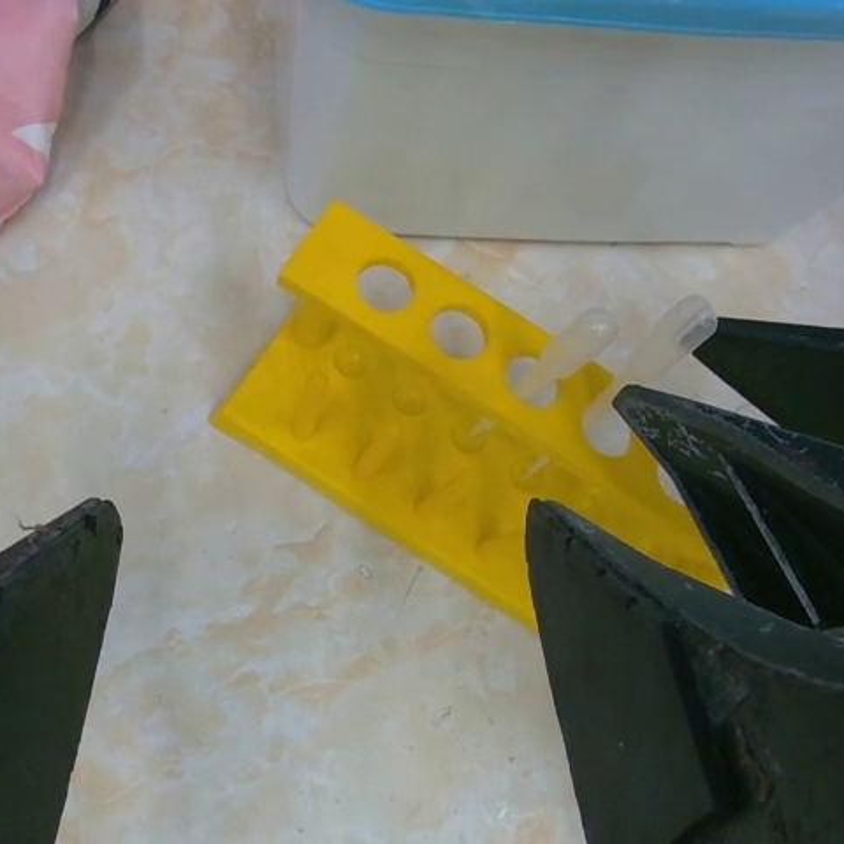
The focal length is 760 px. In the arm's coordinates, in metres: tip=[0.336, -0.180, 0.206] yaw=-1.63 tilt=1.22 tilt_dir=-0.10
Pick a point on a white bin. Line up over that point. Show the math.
White bin: at (616, 122)
Going straight down, the gripper lands at: (264, 616)
Error right in the image ≈ 0.123 m
Error up in the image ≈ 0.176 m
Image right, in the arm's axes = (cos(yaw), sin(yaw)) = (cos(-1.63), sin(-1.63)) = (-0.059, -0.998)
Image up, in the arm's axes = (-sin(yaw), cos(yaw)) = (0.998, -0.059)
Move = error right × image right + error up × image up = 0.123 × (-0.059, -0.998) + 0.176 × (0.998, -0.059) = (0.168, -0.133) m
New position = tip + move = (0.336, -0.180) + (0.168, -0.133) = (0.504, -0.313) m
Distance to move = √(0.168² + (-0.133)²) = 0.214 m
Already lined up (within 0.02 m)? 0.214 ≥ 0.02, so no
